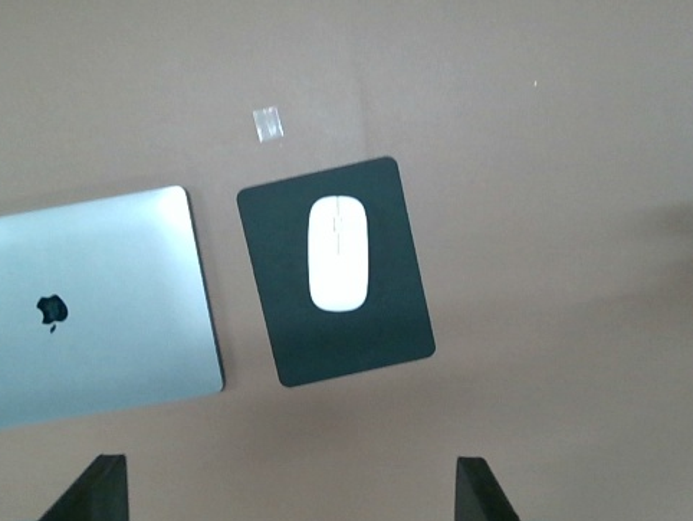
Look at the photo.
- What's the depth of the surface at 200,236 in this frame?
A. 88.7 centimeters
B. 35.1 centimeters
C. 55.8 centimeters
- C. 55.8 centimeters
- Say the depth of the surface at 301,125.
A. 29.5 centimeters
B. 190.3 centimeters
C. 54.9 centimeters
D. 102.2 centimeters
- C. 54.9 centimeters
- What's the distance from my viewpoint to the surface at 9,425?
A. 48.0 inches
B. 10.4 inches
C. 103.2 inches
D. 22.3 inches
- D. 22.3 inches
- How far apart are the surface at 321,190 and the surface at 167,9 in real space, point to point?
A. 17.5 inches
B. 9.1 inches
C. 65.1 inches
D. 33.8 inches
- B. 9.1 inches
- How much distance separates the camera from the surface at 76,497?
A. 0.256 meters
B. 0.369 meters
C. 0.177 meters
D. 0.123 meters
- D. 0.123 meters
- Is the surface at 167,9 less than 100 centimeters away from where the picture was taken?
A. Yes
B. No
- A. Yes
